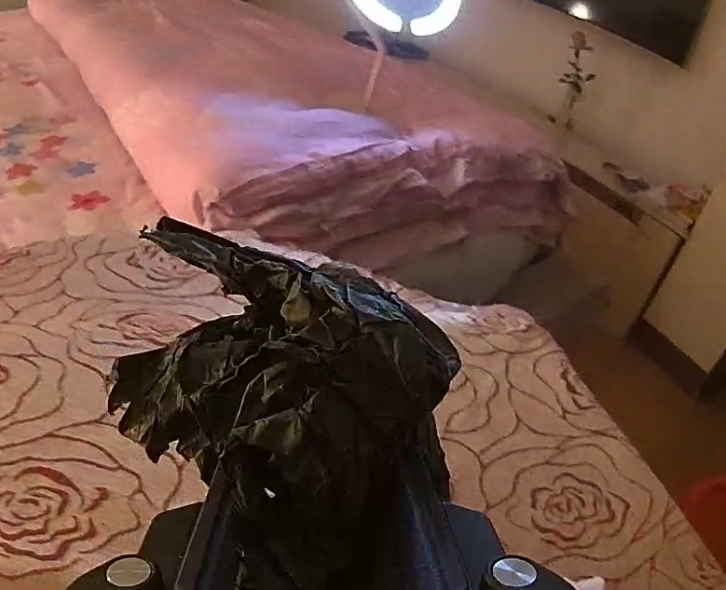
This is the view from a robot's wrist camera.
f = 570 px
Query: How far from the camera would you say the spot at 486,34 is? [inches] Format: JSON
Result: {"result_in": 89.9}
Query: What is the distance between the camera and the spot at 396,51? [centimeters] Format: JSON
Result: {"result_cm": 235.0}
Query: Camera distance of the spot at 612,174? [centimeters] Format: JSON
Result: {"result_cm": 172.4}
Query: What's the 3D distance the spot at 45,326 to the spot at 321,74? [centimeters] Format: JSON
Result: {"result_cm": 89.0}
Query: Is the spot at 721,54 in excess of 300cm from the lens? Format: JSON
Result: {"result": false}
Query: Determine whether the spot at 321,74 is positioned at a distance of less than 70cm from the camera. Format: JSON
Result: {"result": false}
